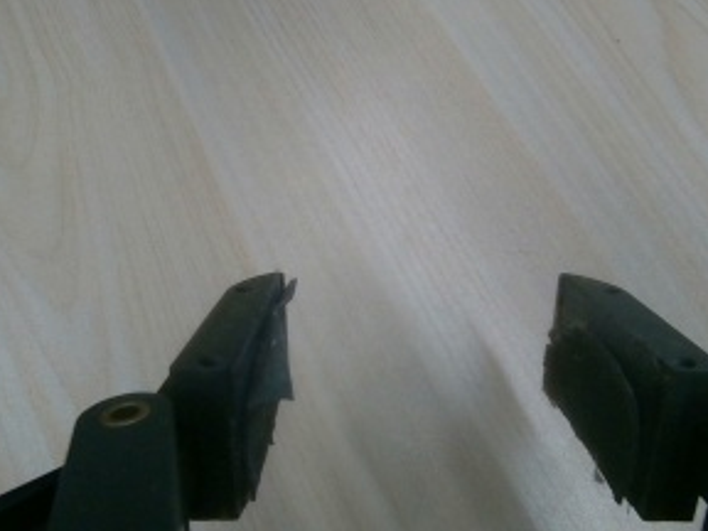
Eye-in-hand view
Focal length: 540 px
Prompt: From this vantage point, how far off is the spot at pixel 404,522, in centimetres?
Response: 11.9 cm

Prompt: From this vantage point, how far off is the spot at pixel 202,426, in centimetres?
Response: 6.9 cm

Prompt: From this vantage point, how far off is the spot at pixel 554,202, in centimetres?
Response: 14.5 cm

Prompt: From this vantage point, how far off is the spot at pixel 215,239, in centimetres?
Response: 14.4 cm

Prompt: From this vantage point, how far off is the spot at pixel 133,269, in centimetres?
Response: 14.2 cm

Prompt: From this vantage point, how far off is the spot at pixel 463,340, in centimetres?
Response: 13.3 cm

